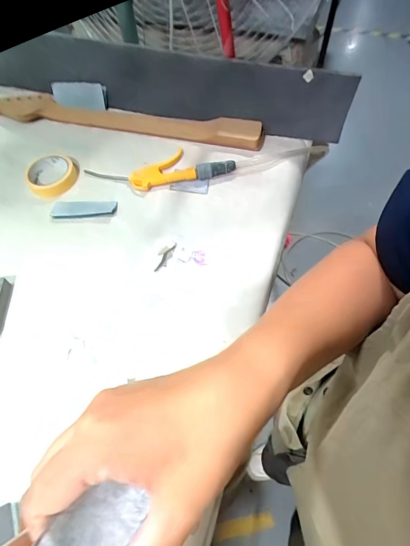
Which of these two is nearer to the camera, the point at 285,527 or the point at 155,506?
the point at 155,506

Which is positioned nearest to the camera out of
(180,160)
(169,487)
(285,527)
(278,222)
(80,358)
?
(169,487)

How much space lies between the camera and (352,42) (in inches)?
64.50

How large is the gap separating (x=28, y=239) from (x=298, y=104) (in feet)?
1.84

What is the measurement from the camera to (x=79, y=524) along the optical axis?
6.20 inches

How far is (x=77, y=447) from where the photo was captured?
14.9cm

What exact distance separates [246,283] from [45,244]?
0.35 metres

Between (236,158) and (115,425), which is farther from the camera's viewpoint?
(236,158)

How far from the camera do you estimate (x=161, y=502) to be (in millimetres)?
153

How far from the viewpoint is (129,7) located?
29.54 inches

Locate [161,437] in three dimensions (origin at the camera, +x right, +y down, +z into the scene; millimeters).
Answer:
(-18, 70, 152)

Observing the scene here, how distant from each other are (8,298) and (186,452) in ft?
1.68

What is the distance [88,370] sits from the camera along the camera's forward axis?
1.619 feet

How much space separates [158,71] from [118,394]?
2.367 feet

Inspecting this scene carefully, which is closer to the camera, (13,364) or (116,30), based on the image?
(13,364)

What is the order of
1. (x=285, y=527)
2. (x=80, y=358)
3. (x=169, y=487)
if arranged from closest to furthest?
(x=169, y=487) < (x=80, y=358) < (x=285, y=527)

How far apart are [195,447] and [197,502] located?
2.4cm

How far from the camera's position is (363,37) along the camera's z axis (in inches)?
62.36

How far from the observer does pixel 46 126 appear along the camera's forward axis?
2.551 feet

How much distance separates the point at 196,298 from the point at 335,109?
1.480 ft

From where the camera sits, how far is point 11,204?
0.69m

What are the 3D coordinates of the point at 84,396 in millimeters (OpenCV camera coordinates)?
(-160, 165, 477)

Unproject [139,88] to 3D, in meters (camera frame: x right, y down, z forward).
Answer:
(-0.141, -0.399, 0.774)
